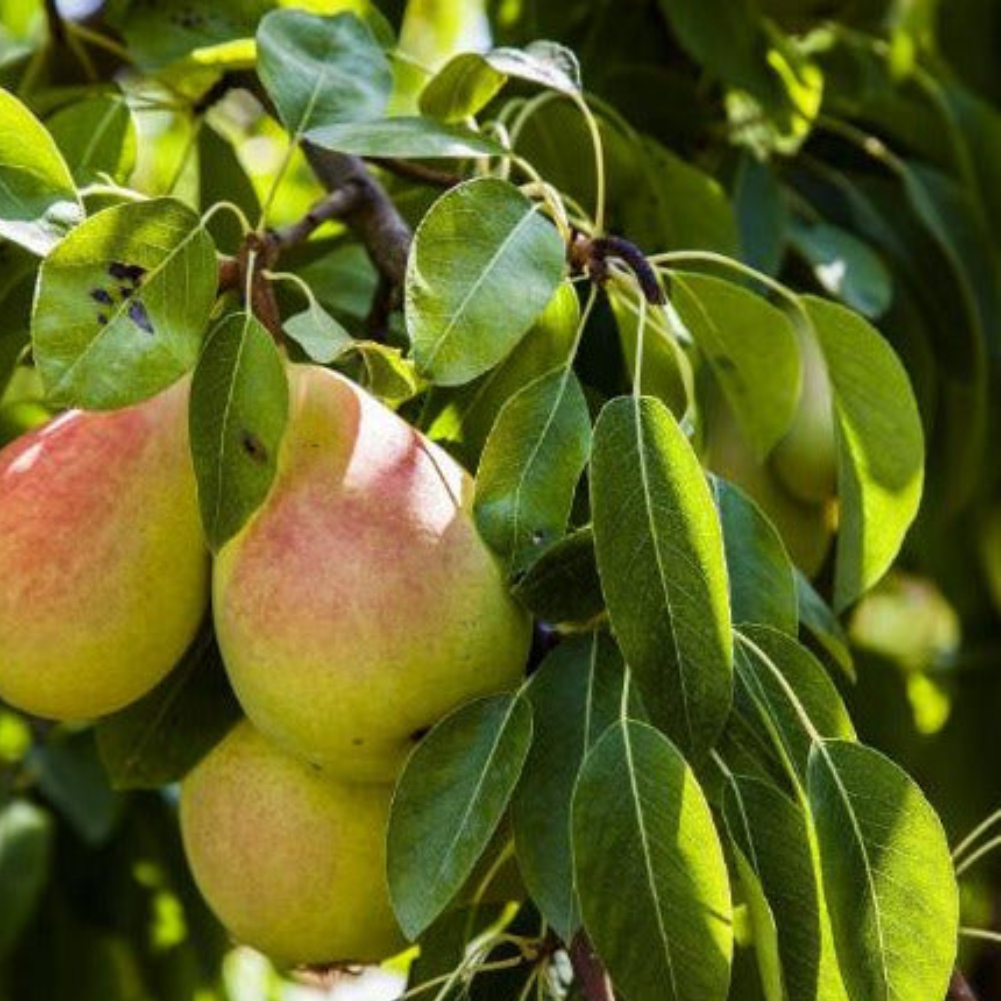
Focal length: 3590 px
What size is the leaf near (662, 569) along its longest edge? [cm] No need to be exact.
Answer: 8 cm.
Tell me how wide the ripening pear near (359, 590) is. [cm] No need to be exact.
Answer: 6 cm.
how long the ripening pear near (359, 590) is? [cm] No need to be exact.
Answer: 9 cm.
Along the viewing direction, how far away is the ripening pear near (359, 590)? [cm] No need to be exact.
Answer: 80 cm.
